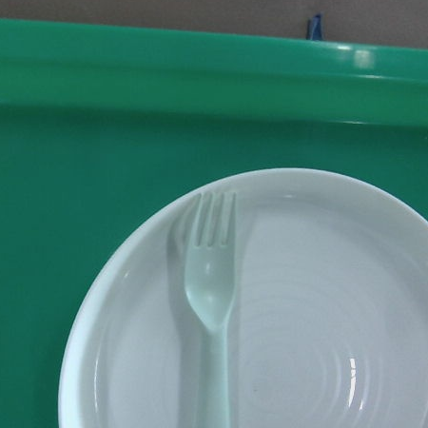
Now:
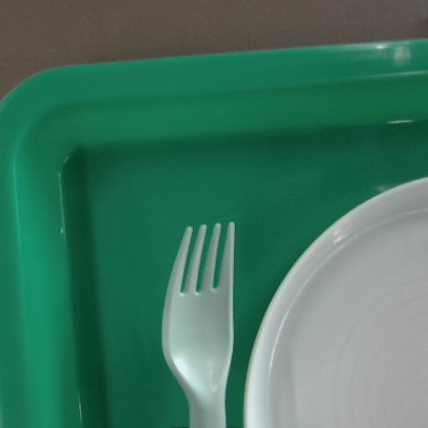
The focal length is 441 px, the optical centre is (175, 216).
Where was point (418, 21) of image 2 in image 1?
[296, 23]
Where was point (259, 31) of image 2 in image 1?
[137, 10]
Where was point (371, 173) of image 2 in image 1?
[231, 164]
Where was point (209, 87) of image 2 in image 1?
[59, 54]
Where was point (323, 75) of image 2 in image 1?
[175, 58]
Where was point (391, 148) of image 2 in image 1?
[252, 143]
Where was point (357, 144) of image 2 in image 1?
[220, 134]
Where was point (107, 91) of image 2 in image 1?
out of view
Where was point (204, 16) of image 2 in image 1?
out of view
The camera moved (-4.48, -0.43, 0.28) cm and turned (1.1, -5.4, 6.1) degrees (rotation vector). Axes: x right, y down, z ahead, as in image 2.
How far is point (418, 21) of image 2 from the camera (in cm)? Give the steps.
Match in image 1: (296, 23)
Lens distortion: small
With the camera's turn undone = (296, 23) rotated by (-1.1, 5.4, -6.1) degrees = (319, 13)
Disparity in x = 319 − 418 = -99 px
Pixels from centre = 319 − 175 = 144 px
Depth = (focal length × move right − pixels from centre × move ahead) ÷ disparity = (441 × (-4.48) − 144 × 0.28) ÷ (-99) = (-1975.68 − 40.32) ÷ (-99) = -2016 ÷ (-99) = 20.4 cm
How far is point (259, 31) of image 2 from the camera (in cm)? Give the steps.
Match in image 1: (137, 10)
Lens distortion: small
With the camera's turn undone = (137, 10) rotated by (-1.1, 5.4, -6.1) degrees = (158, 24)
Disparity in x = 158 − 259 = -101 px
Pixels from centre = 158 − 175 = -17 px
Depth = (focal length × move right − pixels from centre × move ahead) ÷ disparity = (441 × (-4.48) − (-17) × 0.28) ÷ (-101) = (-1975.68 − (-4.76)) ÷ (-101) = -1970.92 ÷ (-101) = 19.5 cm
